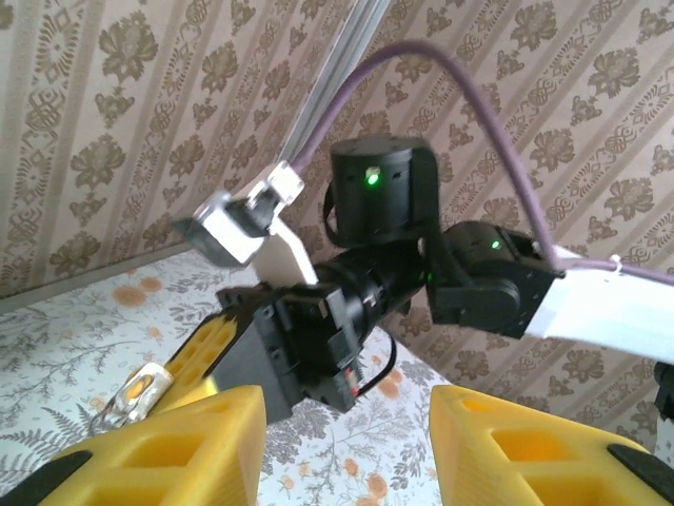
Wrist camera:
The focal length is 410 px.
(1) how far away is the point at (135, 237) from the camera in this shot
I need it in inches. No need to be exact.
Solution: 24in from the camera.
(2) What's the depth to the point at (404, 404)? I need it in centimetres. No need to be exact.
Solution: It's roughly 65cm from the lens.
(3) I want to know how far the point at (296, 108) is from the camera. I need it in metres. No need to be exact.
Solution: Looks like 0.77m.
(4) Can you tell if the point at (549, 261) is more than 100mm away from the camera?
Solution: Yes
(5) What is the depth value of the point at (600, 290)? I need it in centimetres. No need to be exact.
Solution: About 28cm.
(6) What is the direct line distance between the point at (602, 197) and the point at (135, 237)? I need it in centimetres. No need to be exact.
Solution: Best guess: 74cm.
